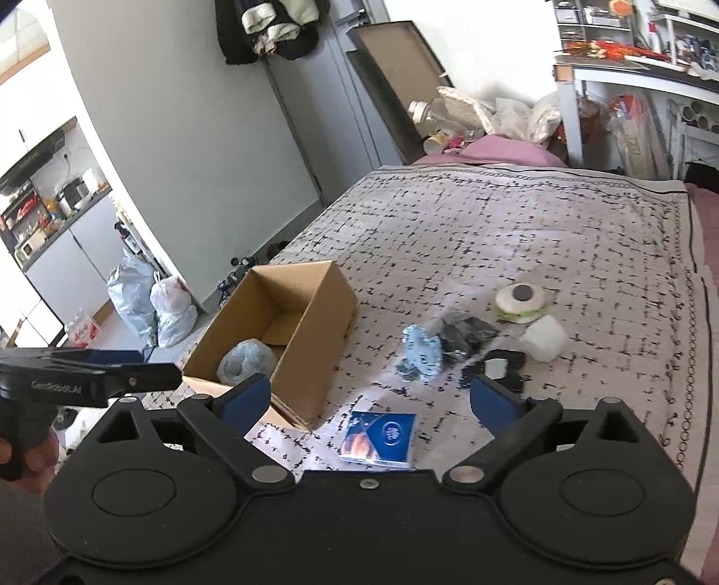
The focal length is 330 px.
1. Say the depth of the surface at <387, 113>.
34.6 inches
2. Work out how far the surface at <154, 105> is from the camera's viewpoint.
41.3 inches
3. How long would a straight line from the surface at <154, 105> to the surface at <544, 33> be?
60.0 inches
